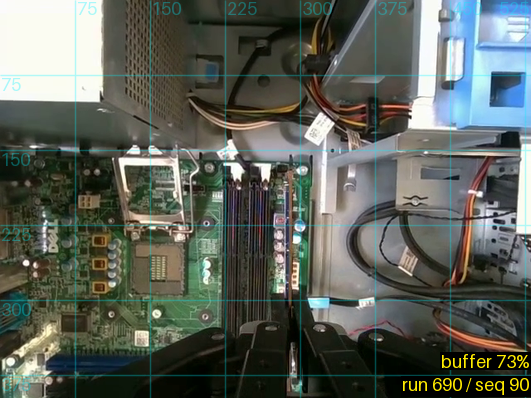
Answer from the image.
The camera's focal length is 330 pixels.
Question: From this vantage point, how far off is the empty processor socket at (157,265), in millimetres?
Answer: 256 millimeters

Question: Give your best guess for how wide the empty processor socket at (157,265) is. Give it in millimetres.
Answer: 40 millimeters

